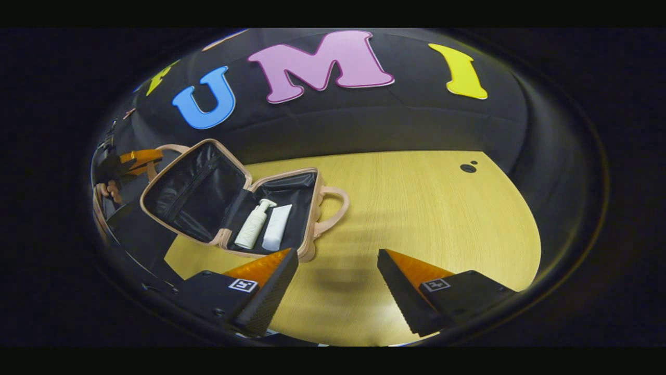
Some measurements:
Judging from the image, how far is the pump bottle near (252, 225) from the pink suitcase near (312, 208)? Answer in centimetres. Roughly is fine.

The estimated distance from the pink suitcase near (312, 208) to the pump bottle near (252, 225) is 18 cm.

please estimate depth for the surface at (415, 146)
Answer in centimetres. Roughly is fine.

The z-distance from the camera to the surface at (415, 146) is 50 cm.

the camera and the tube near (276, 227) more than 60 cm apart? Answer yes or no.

no

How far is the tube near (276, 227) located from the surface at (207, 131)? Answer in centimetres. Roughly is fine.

Between the tube near (276, 227) and the surface at (207, 131), the distance is 53 cm.

